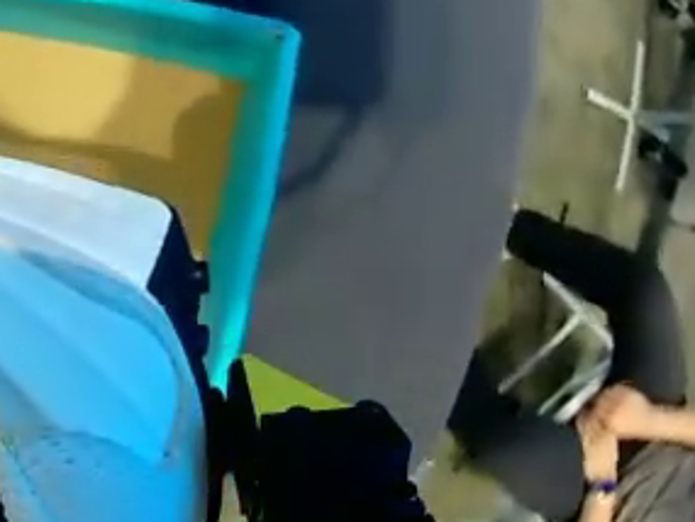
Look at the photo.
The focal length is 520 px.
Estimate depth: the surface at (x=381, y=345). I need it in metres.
0.419 metres
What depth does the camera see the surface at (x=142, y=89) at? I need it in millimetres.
310 millimetres
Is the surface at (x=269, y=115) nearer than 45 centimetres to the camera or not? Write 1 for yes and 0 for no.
1
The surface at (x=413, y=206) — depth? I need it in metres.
0.396 metres
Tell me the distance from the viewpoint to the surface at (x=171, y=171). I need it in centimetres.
33.1 centimetres
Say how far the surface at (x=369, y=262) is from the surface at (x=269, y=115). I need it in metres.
0.199 metres
